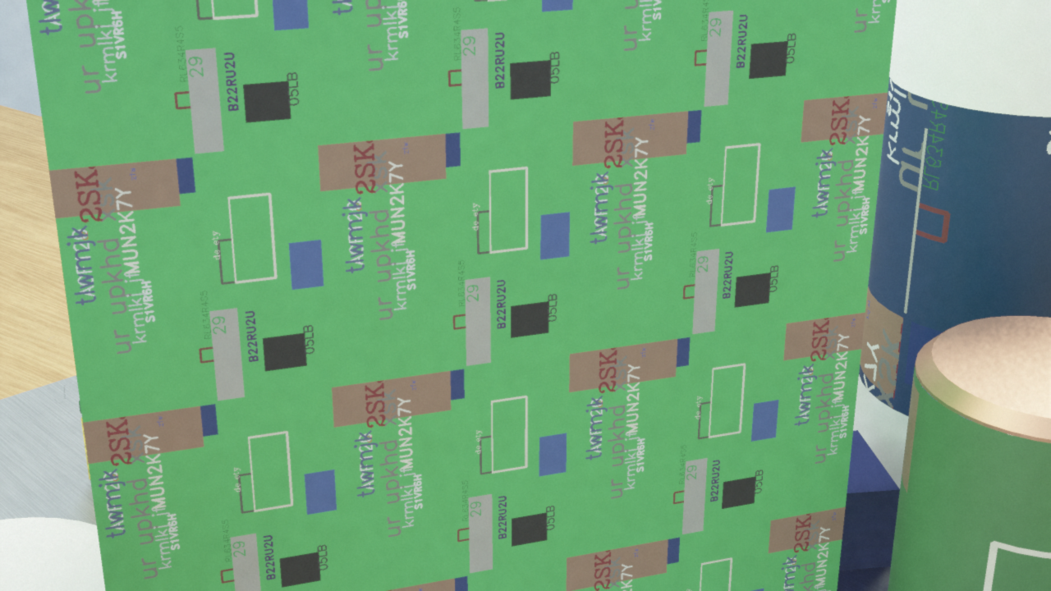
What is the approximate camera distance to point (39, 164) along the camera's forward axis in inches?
35.88

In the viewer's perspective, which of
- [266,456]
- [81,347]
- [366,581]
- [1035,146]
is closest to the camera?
[81,347]

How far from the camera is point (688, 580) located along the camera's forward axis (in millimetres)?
419

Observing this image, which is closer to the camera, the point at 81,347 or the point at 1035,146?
the point at 81,347

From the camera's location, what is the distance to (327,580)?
0.381 m

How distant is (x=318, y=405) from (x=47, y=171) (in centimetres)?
59.8

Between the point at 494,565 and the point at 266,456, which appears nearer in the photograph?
the point at 266,456

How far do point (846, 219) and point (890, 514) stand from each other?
0.490 ft

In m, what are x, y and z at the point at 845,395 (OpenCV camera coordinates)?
(0.090, 0.028, 0.411)

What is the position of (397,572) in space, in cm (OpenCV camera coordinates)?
(-3.4, 7.3, 38.7)

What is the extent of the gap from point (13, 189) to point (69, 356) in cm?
24.8

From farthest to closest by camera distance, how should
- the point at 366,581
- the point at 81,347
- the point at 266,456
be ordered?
the point at 366,581 → the point at 266,456 → the point at 81,347

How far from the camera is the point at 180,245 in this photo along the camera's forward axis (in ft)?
1.097

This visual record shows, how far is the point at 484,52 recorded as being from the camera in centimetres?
33.9

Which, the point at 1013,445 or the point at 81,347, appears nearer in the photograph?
the point at 81,347

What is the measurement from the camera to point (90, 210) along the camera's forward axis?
32.5 cm

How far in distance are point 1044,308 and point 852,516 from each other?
9.5cm

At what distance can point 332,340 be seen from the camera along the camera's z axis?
35.5cm

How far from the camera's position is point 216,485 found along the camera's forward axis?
0.360 metres

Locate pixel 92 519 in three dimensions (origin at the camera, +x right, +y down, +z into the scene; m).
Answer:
(-0.158, 0.082, 0.533)

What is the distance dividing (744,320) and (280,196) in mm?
130

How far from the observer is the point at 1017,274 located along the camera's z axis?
0.485 metres

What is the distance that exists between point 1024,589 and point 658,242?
136 mm
